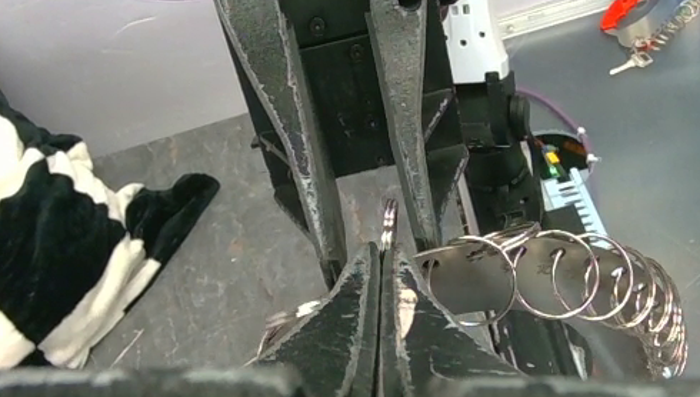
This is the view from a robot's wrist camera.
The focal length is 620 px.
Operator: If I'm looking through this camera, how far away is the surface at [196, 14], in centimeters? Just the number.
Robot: 85.1
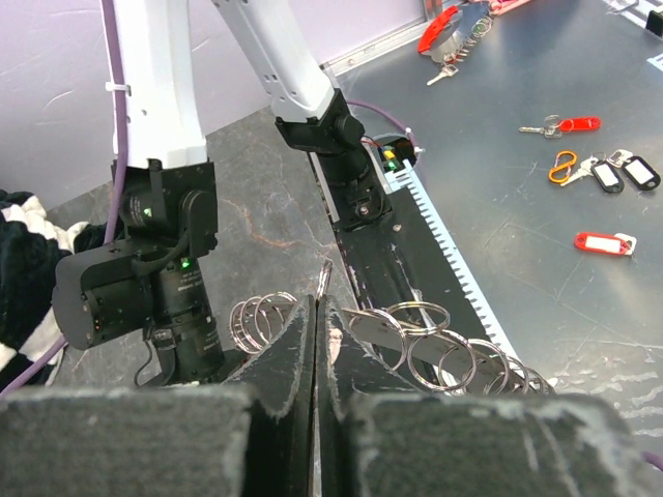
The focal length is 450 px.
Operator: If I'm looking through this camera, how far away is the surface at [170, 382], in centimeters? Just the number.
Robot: 38.4
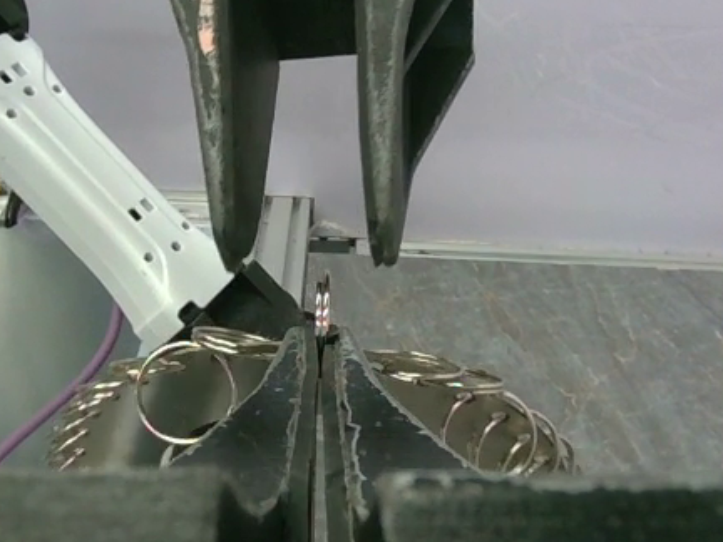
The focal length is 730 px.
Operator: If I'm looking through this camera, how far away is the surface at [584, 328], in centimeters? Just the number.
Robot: 64.2
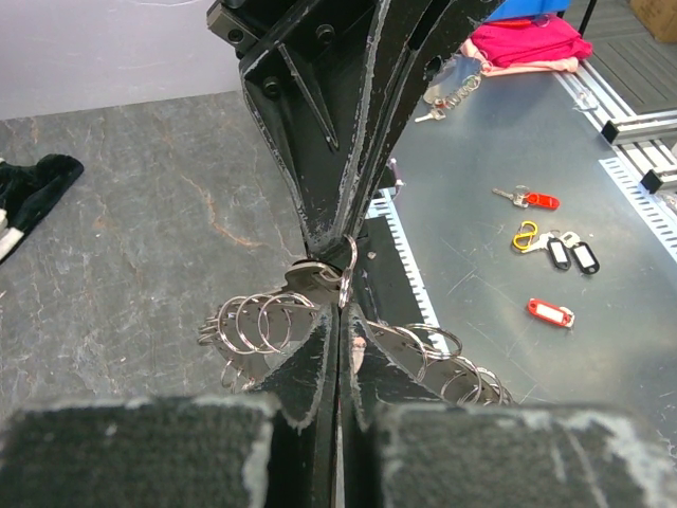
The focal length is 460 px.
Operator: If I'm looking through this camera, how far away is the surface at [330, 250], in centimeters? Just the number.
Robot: 16.1
